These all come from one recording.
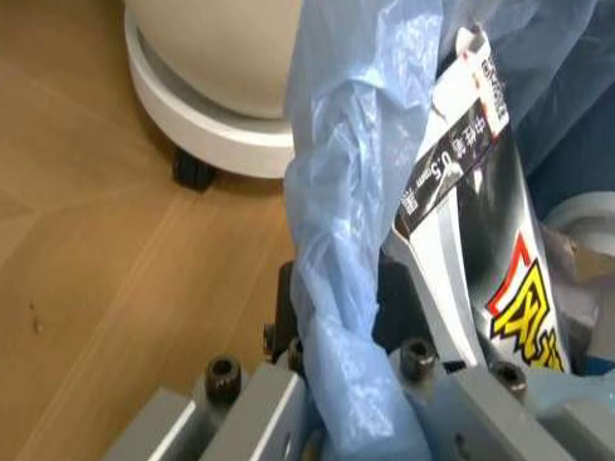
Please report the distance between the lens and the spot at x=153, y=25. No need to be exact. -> Approximately 45 cm
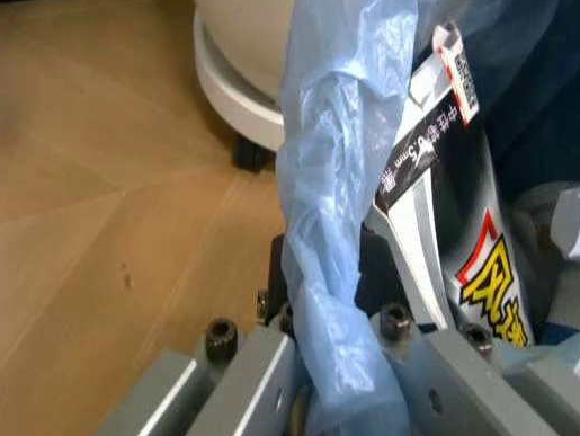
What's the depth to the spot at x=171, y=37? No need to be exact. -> Approximately 77 cm
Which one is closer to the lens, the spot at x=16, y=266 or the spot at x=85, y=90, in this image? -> The spot at x=16, y=266
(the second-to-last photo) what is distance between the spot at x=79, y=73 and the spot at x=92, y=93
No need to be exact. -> Approximately 4 cm
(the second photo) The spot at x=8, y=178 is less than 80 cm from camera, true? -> Yes
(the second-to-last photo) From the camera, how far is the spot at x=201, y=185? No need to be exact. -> Approximately 58 cm
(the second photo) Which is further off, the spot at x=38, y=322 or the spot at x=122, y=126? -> The spot at x=122, y=126
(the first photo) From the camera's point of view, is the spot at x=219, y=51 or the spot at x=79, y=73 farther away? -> The spot at x=79, y=73
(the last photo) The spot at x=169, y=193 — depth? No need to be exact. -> Approximately 60 cm
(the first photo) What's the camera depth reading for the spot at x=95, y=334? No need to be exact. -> Approximately 48 cm
